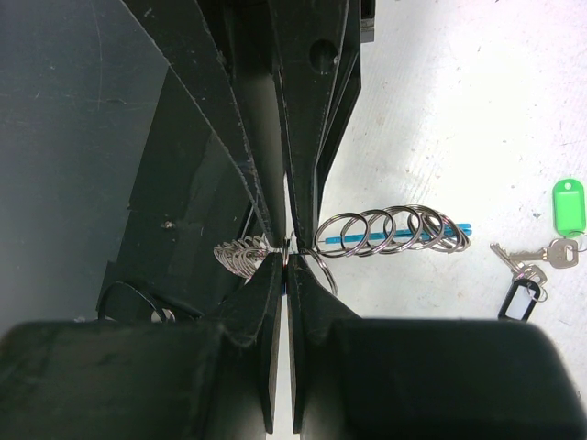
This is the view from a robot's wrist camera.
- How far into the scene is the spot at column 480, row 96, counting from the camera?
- Approx. 310 mm.
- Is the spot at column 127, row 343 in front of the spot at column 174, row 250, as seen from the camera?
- Yes.
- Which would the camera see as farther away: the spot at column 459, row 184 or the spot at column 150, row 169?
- The spot at column 150, row 169.
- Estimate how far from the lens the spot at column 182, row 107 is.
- Approx. 378 mm.
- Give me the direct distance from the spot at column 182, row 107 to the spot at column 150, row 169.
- Approx. 75 mm.
